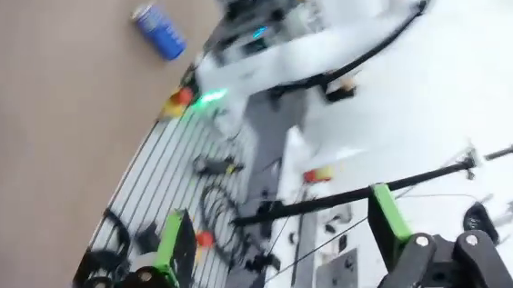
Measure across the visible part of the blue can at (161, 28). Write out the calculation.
True span ≈ 6.1 cm
Edges: (148, 39), (170, 21)
Apparent span = sqrt((170 - 148)^2 + (39 - 21)^2) = 28 px
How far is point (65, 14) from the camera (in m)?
0.479
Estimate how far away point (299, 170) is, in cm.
133.7
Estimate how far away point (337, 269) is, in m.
1.084
